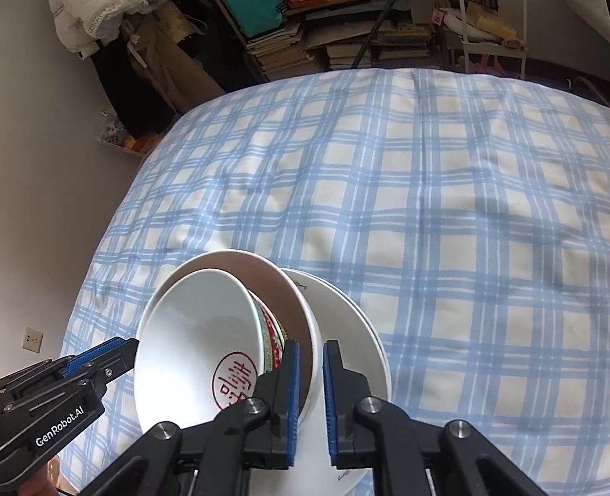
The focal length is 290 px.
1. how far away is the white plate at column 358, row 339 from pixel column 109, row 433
~31.5 centimeters
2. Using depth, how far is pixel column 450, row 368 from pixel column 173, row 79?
~116.8 centimeters
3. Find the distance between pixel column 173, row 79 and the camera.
~87.2 centimeters
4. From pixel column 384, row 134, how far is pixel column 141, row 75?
~97.2 centimeters
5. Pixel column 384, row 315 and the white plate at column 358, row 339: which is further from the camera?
Pixel column 384, row 315
